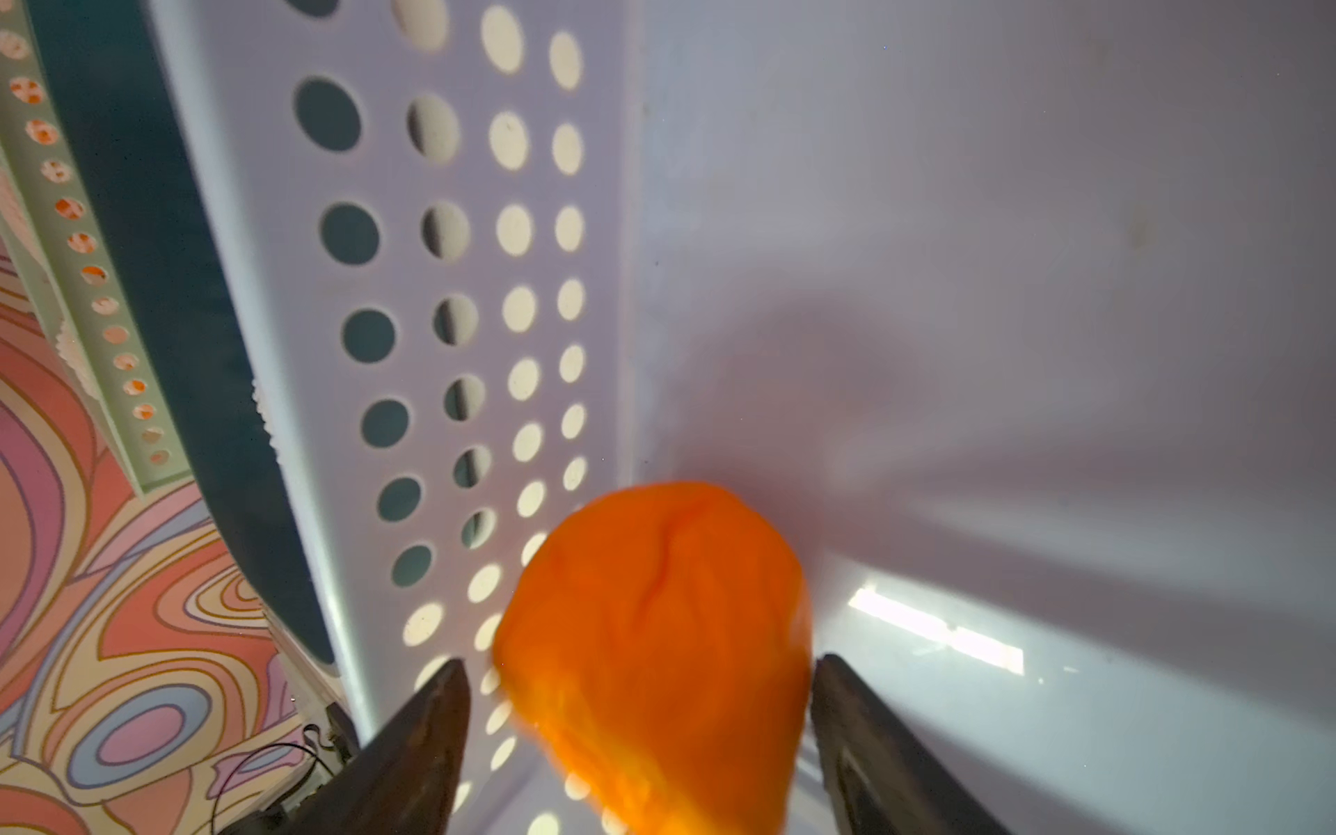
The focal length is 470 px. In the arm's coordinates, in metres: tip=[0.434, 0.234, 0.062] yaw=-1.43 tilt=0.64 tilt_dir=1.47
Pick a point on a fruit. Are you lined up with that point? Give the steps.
Fruit: pixel (651, 651)
Spot straight below the gripper: (648, 683)
Error right in the image ~ 0.008 m
Error up in the image ~ 0.019 m
Image right, in the arm's axes = (cos(yaw), sin(yaw)) = (cos(-1.43), sin(-1.43)) = (0.140, -0.990)
Image up, in the arm's axes = (-sin(yaw), cos(yaw)) = (0.990, 0.140)
Move = error right * image right + error up * image up = 0.008 * (0.140, -0.990) + 0.019 * (0.990, 0.140) = (0.020, -0.005) m
New position = tip + move = (0.434, 0.234) + (0.020, -0.005) = (0.454, 0.229) m
Length of the move = sqrt(0.020**2 + (-0.005)**2) = 0.021 m
Lined up (within 0.02 m)? 0.021 >= 0.02, so no
